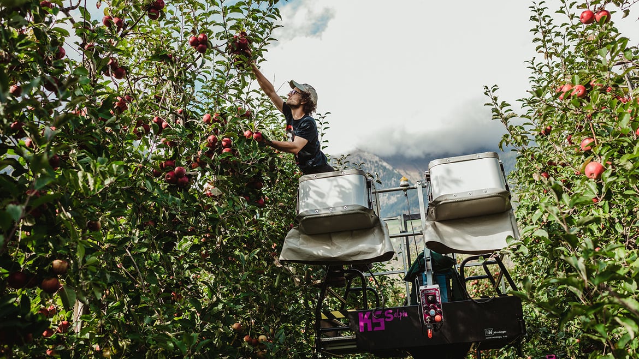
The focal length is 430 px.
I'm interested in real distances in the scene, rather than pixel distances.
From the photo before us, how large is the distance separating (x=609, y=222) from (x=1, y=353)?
8.85 feet

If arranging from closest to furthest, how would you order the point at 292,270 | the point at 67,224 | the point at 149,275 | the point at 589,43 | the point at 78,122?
the point at 67,224 < the point at 78,122 < the point at 149,275 < the point at 589,43 < the point at 292,270

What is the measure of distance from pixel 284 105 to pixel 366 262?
5.02 ft

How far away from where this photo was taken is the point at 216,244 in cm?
245

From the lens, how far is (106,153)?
5.82ft

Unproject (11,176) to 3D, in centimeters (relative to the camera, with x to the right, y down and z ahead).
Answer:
(-100, -1, 140)

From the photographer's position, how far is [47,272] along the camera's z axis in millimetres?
1437

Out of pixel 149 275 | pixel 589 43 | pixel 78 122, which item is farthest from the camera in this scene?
pixel 589 43

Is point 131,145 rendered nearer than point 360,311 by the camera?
Yes

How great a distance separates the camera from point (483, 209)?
8.32 feet

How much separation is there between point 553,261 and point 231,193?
6.43ft

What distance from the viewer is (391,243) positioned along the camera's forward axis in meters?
2.59

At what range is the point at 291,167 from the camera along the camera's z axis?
154 inches

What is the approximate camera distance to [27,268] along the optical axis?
1.57 meters

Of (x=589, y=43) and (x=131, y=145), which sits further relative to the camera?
(x=589, y=43)

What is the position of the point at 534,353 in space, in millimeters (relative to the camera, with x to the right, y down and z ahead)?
(1867, 1516, 3715)

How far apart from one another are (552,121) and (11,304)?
2.91 meters

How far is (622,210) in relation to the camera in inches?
81.7

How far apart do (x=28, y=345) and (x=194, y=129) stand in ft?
4.36

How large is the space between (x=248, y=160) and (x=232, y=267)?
0.67 meters

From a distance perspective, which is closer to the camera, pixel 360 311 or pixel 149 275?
pixel 149 275

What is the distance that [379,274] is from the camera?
172 inches

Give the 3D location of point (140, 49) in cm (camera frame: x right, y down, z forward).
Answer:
(-126, -92, 302)
